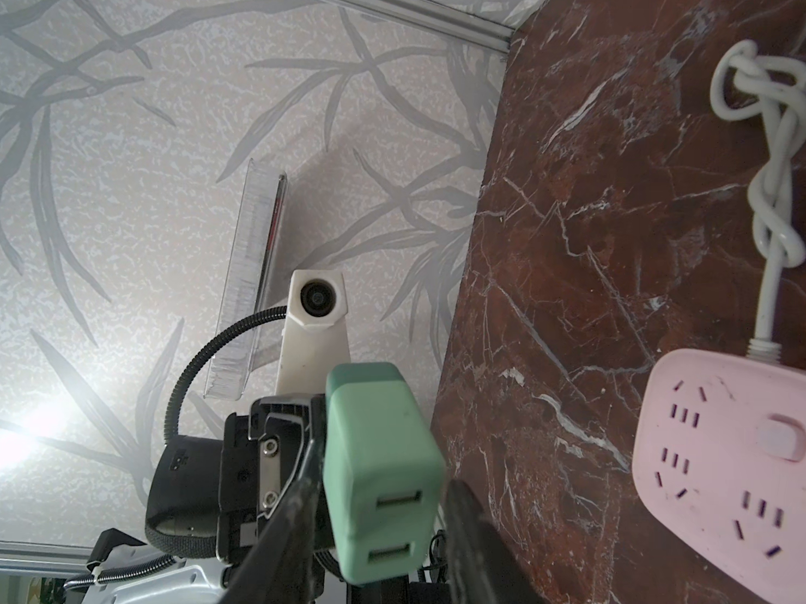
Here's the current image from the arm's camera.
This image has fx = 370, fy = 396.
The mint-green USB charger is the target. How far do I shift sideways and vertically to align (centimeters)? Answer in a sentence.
Adjust 0.4 centimetres right and 1.7 centimetres up.
